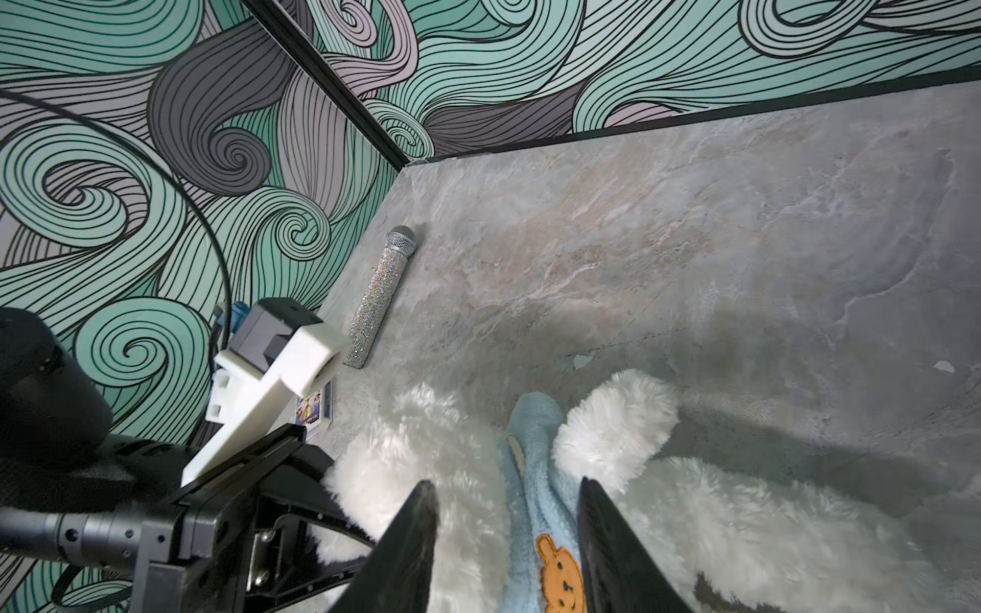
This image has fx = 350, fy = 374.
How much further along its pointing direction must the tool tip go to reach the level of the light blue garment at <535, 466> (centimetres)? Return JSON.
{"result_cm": 7.5}
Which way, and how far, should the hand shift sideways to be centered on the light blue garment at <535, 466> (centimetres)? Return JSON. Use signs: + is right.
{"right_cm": 2.0}
